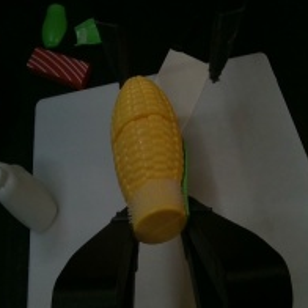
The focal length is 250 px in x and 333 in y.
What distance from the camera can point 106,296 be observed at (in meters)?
0.069

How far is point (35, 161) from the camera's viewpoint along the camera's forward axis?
257 millimetres

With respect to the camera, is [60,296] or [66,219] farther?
[66,219]

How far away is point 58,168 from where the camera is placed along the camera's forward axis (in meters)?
0.252

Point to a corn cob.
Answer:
(148, 157)

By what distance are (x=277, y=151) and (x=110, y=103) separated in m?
0.179

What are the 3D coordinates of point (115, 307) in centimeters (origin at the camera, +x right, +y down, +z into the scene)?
(-1.1, 3.3, 6.8)

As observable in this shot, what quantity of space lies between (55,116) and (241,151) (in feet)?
0.661

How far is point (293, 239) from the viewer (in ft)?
0.693

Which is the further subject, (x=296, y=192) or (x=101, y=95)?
(x=101, y=95)

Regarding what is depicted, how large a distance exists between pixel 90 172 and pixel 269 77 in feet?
0.690

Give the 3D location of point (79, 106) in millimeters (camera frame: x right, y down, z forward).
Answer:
(-84, -41, 280)

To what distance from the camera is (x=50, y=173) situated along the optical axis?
0.250 meters

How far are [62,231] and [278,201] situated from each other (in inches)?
7.95

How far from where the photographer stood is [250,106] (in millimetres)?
265

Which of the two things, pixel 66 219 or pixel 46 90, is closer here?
pixel 66 219

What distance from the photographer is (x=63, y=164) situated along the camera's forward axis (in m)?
0.254

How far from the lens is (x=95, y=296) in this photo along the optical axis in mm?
69
